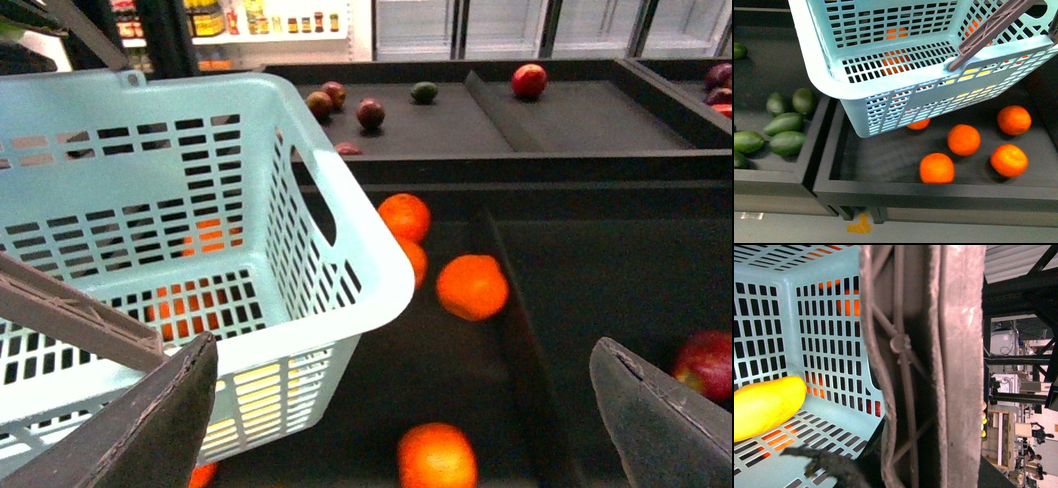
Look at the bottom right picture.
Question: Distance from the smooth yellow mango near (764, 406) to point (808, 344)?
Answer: 106 mm.

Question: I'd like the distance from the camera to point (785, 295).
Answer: 294 mm.

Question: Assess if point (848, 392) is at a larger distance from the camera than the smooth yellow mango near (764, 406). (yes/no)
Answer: Yes.

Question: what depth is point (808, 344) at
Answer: 311 mm.

